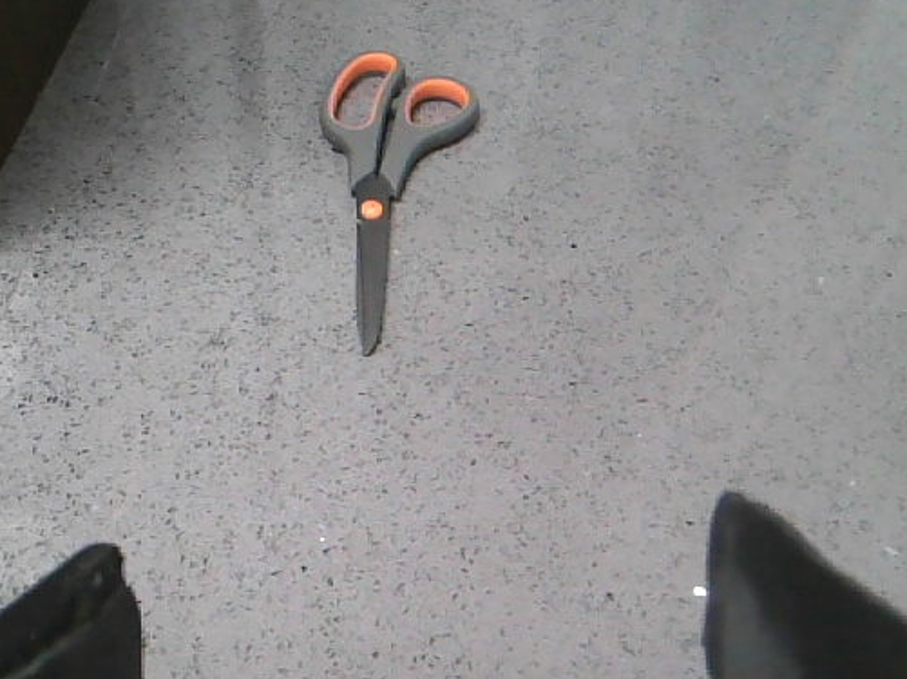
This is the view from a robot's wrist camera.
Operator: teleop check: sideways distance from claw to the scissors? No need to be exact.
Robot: Left 0.02 meters.
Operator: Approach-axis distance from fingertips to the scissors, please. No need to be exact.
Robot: 0.35 meters.
